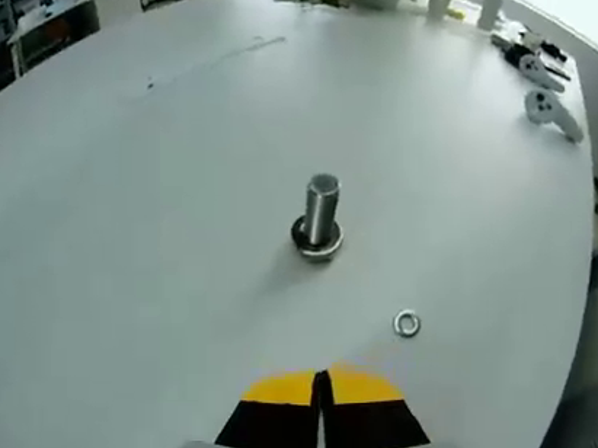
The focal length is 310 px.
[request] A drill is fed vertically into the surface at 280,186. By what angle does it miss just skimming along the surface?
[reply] about 90°
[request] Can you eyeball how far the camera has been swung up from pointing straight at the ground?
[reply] about 36°
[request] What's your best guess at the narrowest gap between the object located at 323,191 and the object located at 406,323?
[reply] about 6.9 cm
